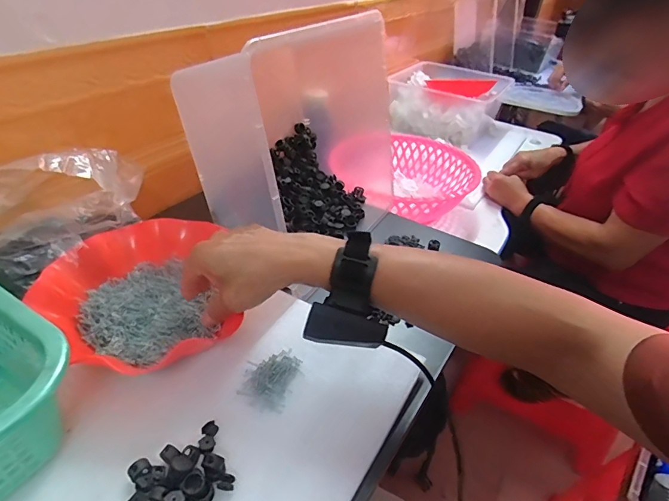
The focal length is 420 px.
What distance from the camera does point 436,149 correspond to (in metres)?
0.943

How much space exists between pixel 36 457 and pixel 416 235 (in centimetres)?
51.4

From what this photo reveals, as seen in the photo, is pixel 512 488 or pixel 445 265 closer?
pixel 445 265

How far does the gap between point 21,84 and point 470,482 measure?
1.190 meters

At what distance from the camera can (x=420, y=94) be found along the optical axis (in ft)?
3.734

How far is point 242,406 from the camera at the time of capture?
1.294 ft

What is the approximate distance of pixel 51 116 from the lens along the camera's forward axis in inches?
19.53

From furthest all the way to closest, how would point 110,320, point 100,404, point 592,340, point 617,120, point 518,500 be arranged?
1. point 518,500
2. point 617,120
3. point 110,320
4. point 100,404
5. point 592,340

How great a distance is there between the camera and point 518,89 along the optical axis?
141.6cm

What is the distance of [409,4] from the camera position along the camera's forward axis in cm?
113.4

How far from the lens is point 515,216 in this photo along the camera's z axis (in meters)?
0.917

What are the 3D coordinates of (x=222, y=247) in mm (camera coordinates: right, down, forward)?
(-102, -2, 380)

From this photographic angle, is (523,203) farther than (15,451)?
Yes

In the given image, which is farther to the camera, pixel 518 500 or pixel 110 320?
pixel 518 500

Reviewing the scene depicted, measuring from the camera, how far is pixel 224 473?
337 mm

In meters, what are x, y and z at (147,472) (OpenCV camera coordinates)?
(-0.152, 0.181, 0.338)

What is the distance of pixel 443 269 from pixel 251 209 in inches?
11.70

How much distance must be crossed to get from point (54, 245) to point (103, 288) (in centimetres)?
7.0

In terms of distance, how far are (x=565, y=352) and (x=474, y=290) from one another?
0.078 meters

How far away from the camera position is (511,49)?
1.522 meters

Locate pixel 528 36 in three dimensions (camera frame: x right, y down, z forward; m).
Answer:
(0.713, -0.788, 1.528)

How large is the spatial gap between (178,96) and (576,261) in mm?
760

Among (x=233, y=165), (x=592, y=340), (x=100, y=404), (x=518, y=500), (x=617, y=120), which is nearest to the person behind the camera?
(x=592, y=340)
